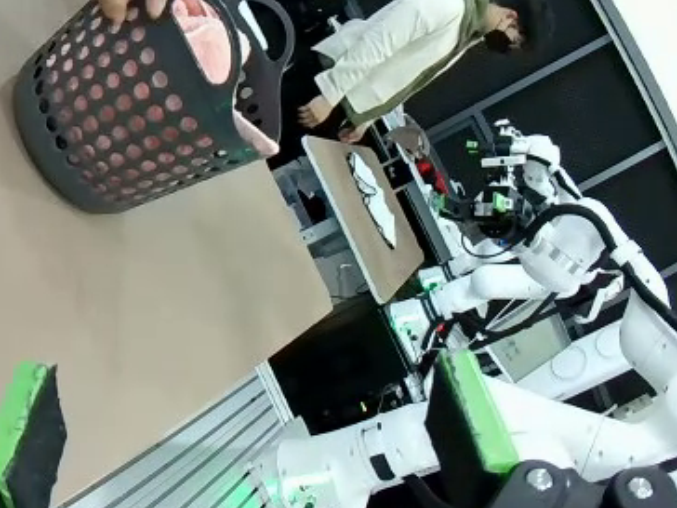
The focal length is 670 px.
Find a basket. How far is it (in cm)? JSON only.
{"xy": [125, 123], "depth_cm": 58.3}
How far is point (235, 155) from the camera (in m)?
0.592
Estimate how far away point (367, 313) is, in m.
2.147
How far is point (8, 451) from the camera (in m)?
0.105
